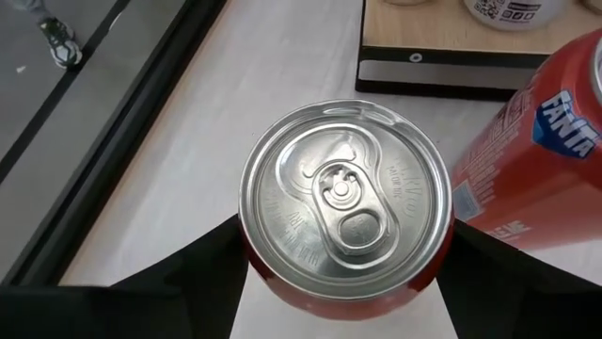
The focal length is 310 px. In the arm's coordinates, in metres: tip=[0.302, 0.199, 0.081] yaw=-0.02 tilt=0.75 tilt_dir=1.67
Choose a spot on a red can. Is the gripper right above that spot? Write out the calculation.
Red can: at (347, 218)
Where the gripper would land: (331, 226)
Error right in the image ~ 0.005 m
Error up in the image ~ -0.005 m (measured parallel to the ground, though from here the point appears above the landing spot)
Image right, in the arm's axes = (cos(yaw), sin(yaw)) = (cos(-0.02), sin(-0.02)) = (1.000, -0.020)
Image up, in the arm's axes = (-sin(yaw), cos(yaw)) = (0.020, 1.000)
Move = error right * image right + error up * image up = 0.005 * (1.000, -0.020) + (-0.005) * (0.020, 1.000) = (0.005, -0.005) m
Goal = tip + move = (0.302, 0.199) + (0.005, -0.005) = (0.307, 0.194) m
Distance to move = sqrt(0.005**2 + (-0.005)**2) = 0.007 m
Lined up (within 0.02 m)? 0.007 < 0.02, so yes
